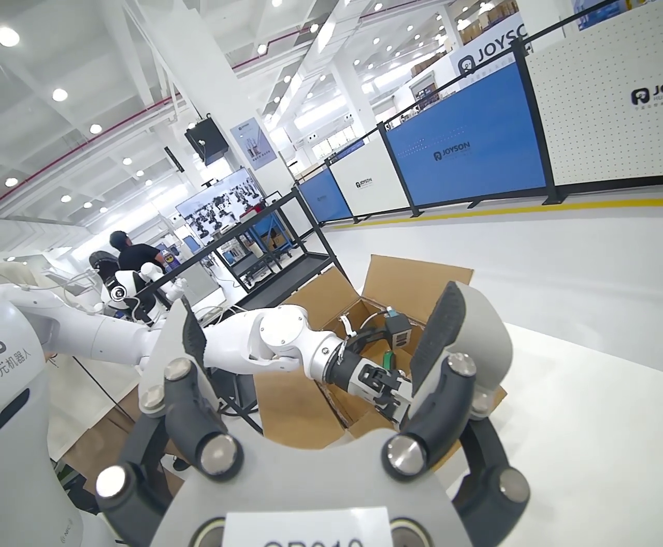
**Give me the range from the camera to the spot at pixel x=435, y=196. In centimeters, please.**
263.9 cm

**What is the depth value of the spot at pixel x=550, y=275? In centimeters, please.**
138.1 cm

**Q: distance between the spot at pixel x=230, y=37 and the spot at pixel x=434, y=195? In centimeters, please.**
434.3 cm

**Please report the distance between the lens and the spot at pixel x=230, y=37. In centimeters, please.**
385.8 cm

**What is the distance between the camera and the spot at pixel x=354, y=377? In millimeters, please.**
344 mm

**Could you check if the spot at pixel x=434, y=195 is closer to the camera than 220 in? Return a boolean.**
true

